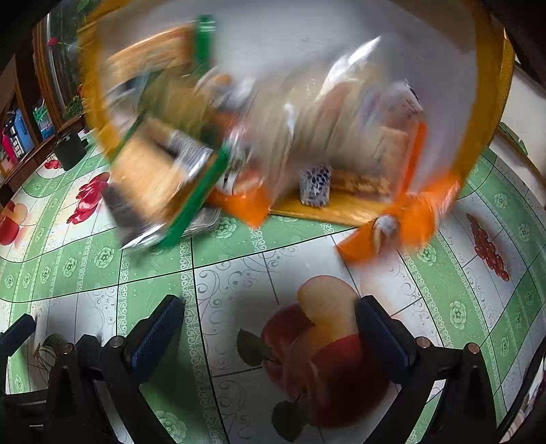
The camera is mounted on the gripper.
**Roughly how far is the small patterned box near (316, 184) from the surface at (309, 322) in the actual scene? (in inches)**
3.5 in

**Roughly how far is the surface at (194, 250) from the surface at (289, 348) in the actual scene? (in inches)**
3.4 in

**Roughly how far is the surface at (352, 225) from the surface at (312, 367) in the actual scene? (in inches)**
4.0 in

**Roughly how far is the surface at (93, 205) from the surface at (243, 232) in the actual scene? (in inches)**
7.0 in

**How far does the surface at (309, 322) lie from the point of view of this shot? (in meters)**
Looks like 0.108 m.

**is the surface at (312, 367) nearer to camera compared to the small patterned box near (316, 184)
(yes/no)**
yes

